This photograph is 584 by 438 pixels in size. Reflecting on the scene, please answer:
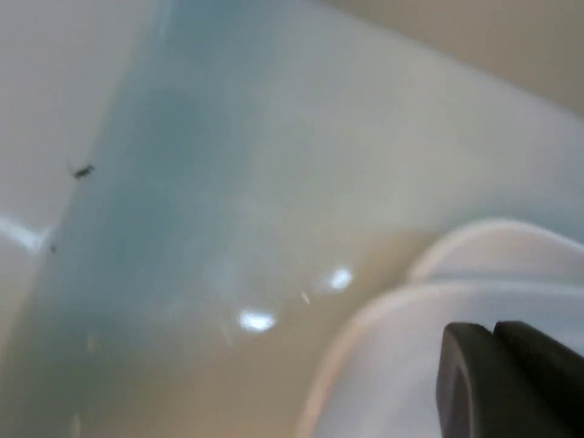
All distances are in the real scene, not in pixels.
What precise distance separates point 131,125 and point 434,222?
10.4 centimetres

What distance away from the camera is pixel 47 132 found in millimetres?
157

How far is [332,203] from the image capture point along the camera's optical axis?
6.95 inches

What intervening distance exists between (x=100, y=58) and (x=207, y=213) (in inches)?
2.24

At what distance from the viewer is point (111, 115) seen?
16.1 cm

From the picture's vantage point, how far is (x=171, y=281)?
15.9 centimetres

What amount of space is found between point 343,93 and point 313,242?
0.170 ft

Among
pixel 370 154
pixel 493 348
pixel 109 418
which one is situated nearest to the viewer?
pixel 493 348

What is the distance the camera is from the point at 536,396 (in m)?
0.092

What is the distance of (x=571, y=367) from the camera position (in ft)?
0.334

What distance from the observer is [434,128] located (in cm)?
19.3

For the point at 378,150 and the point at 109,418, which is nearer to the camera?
the point at 109,418

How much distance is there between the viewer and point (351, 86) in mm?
187

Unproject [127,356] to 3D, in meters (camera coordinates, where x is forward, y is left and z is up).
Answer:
(0.154, 0.046, -0.039)

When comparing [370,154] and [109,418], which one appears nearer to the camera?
[109,418]

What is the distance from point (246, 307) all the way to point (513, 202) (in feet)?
0.329

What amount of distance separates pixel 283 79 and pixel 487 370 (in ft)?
0.380

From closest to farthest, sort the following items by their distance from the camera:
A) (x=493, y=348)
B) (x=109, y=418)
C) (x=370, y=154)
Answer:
(x=493, y=348) → (x=109, y=418) → (x=370, y=154)

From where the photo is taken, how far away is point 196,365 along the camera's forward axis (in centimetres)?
15.9

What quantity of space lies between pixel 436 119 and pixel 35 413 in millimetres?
155

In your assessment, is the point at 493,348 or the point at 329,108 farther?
the point at 329,108

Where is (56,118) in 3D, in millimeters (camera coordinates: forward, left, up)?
(158, 68, 29)

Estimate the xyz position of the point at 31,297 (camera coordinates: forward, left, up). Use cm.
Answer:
(14.9, 7.1, -2.2)
